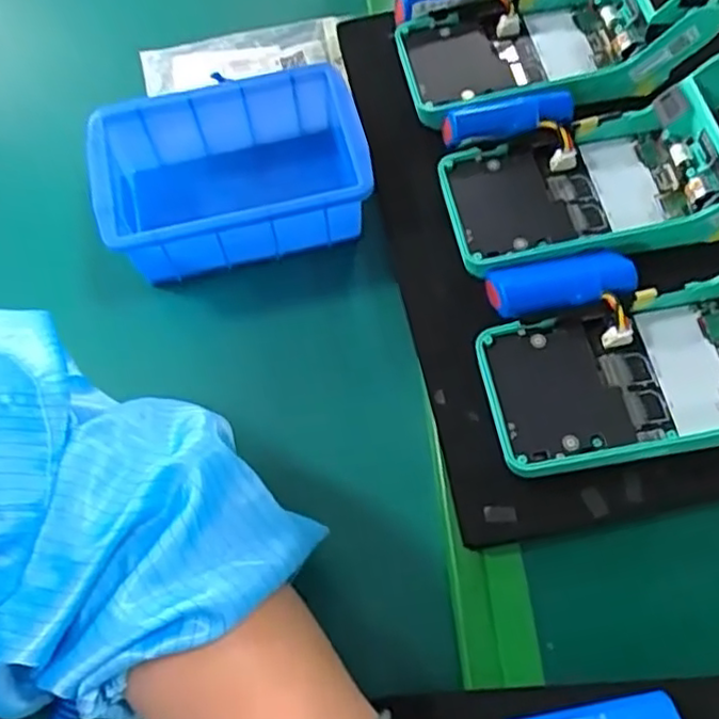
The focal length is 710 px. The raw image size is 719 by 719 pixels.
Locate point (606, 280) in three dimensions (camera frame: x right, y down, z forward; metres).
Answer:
(0.118, -0.038, 0.340)

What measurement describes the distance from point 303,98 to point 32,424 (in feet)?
0.824

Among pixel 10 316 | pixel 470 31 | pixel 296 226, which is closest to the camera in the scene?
pixel 10 316

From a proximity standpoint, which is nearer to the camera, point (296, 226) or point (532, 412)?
point (532, 412)

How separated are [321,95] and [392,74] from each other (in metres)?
0.060

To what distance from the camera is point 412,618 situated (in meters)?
0.321

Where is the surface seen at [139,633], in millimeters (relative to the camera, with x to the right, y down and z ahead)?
(-74, 92, 239)

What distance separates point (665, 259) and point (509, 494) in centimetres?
15.8

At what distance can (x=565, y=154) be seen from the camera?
1.249 feet

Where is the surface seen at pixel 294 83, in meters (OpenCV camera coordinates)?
(-0.037, -0.157, 0.404)

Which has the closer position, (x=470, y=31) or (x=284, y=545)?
(x=284, y=545)

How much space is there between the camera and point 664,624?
12.15 inches

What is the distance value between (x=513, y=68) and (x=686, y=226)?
14.2 cm

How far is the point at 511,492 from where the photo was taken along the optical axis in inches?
12.85

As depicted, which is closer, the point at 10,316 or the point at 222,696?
the point at 222,696

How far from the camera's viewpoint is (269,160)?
0.439 meters

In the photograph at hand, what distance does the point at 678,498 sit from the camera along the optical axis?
330mm

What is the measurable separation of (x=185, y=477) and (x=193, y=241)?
155mm

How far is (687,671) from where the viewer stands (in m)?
0.300

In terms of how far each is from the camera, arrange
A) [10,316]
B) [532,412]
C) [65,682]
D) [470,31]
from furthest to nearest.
[470,31]
[532,412]
[10,316]
[65,682]

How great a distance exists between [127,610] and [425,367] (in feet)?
0.610

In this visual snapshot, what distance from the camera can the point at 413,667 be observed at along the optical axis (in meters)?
0.310

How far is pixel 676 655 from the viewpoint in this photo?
303mm
